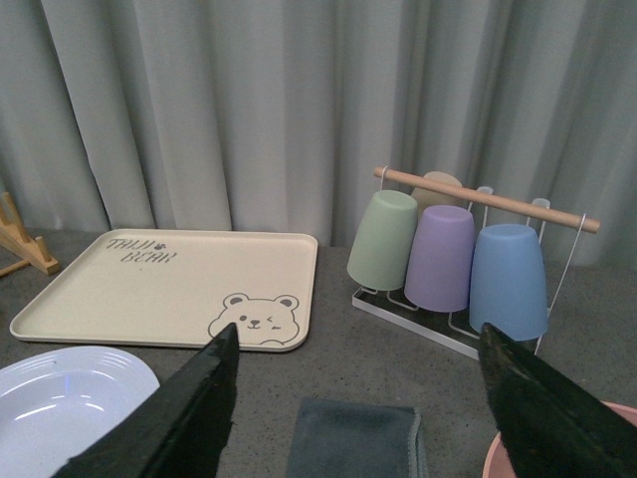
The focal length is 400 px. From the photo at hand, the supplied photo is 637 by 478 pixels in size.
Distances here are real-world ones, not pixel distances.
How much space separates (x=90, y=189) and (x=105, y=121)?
0.472ft

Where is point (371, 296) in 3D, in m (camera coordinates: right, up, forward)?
(0.073, -0.072, 0.549)

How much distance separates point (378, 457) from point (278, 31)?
51.3 centimetres

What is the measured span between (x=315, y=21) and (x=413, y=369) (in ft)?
1.51

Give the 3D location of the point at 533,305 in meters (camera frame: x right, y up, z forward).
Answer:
(0.214, -0.061, 0.392)

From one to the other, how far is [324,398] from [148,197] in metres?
0.48

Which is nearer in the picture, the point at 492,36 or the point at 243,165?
the point at 492,36

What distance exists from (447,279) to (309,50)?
35.9cm

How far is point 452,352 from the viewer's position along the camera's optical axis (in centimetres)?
47.3

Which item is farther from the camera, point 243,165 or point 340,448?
point 243,165

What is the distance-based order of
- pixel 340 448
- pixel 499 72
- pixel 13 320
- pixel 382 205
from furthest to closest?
1. pixel 499 72
2. pixel 13 320
3. pixel 382 205
4. pixel 340 448

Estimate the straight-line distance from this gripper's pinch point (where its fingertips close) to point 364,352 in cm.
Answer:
39.0

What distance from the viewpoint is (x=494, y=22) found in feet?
1.72

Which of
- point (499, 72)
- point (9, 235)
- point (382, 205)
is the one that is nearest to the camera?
point (382, 205)

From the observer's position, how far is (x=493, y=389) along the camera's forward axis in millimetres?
92

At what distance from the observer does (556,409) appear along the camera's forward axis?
0.07m

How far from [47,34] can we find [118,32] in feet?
0.33

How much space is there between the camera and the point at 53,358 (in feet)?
1.39

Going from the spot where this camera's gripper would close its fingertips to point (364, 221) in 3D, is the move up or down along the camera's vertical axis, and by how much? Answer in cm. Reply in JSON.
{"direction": "up", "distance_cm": 4.9}

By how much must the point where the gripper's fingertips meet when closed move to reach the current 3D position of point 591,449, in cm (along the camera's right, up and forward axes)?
(3.7, -1.1, -3.6)

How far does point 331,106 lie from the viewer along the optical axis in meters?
0.59

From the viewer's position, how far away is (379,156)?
619 mm

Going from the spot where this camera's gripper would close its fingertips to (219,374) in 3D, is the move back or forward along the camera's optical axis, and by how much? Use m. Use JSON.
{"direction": "back", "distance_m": 0.019}

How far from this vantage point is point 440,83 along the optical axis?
0.59 meters

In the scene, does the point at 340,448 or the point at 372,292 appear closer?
the point at 340,448

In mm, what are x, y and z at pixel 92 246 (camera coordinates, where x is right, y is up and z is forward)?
(-382, -4, 662)

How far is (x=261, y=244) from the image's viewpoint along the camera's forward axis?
68.2cm
